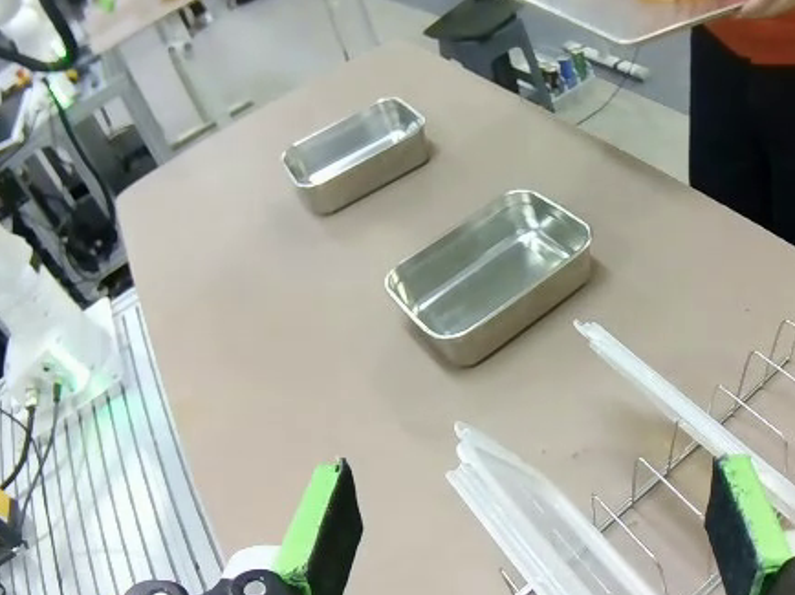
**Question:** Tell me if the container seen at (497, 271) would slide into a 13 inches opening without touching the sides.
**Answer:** yes

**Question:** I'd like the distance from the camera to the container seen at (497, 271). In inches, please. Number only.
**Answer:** 26.5

